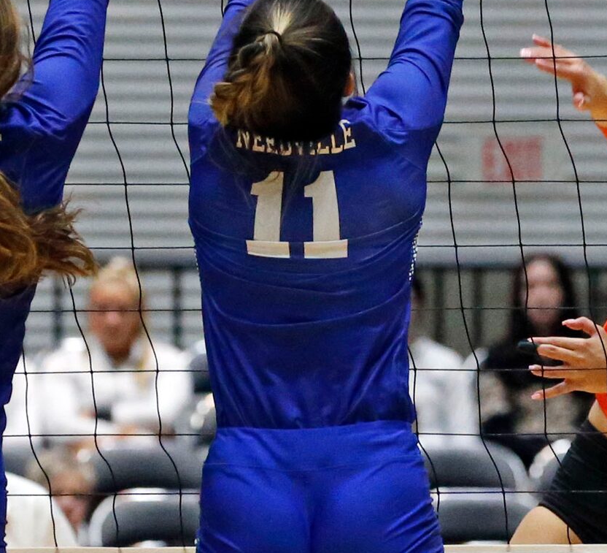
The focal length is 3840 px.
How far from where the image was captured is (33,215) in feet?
22.4

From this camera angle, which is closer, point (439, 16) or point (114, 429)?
point (439, 16)

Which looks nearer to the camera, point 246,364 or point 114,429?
point 246,364

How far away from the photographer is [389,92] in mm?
7182

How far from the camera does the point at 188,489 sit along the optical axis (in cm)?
1408

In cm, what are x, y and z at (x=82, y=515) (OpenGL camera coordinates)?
(-77, -83, -1339)

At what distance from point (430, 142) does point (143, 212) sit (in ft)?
42.4

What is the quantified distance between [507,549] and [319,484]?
140 cm

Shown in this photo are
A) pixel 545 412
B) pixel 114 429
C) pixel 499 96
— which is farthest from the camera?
pixel 499 96

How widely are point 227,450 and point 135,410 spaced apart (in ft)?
28.9

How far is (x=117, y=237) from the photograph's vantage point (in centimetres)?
1997

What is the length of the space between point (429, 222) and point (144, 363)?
3922 millimetres

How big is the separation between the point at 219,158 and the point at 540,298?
784cm

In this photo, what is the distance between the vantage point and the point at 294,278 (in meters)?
6.98

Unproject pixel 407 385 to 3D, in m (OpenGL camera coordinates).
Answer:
(0.20, -0.21, -7.42)

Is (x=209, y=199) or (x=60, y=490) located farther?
(x=60, y=490)

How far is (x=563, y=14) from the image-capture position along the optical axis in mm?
20126

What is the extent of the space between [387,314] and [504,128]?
42.9 feet

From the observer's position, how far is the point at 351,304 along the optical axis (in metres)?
7.04

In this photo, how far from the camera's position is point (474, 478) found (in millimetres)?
14527

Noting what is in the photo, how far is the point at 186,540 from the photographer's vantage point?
434 inches

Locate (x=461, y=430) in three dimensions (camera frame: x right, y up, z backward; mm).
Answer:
(658, -641, -15989)

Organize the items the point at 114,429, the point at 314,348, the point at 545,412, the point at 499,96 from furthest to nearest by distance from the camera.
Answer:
1. the point at 499,96
2. the point at 114,429
3. the point at 545,412
4. the point at 314,348
